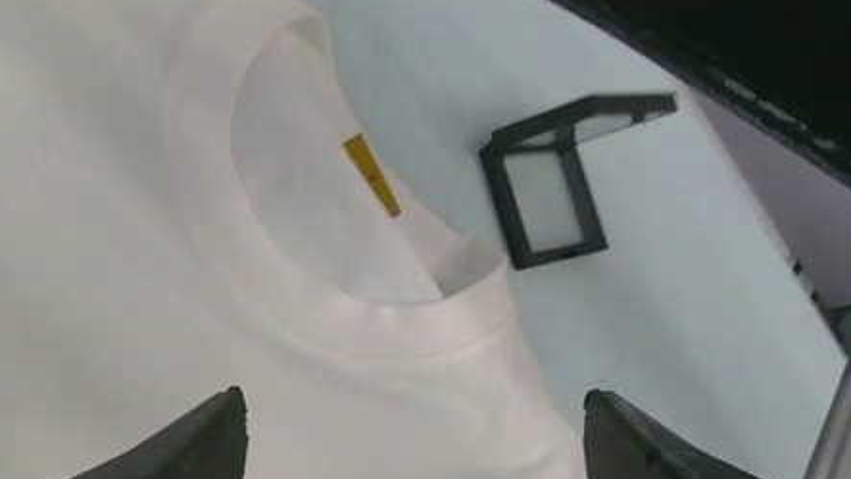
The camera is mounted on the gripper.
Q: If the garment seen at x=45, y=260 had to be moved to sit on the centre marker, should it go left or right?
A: Right
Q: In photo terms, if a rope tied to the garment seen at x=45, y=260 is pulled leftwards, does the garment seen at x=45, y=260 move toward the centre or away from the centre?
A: Away from the centre
